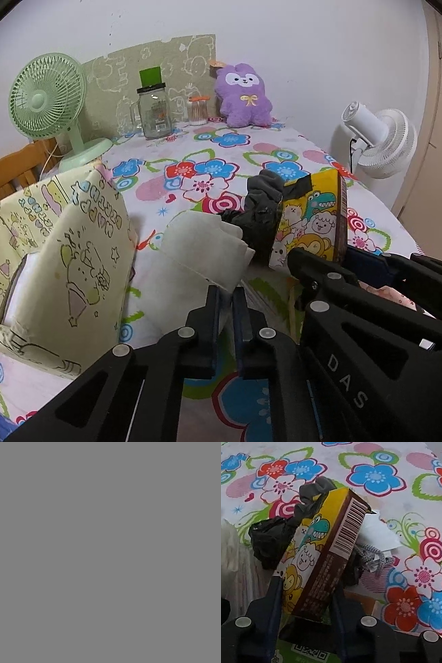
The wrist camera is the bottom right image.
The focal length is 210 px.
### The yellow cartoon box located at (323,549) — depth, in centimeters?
I'd say 10.0 cm.

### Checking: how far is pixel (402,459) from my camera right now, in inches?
Approximately 11.5 in.

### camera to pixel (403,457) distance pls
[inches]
It's about 11.6 in away.

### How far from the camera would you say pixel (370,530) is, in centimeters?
It's 17.6 cm away.

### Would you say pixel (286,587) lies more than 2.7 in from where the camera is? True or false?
True.

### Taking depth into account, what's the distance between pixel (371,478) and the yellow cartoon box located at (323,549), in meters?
I'd say 0.198 m.

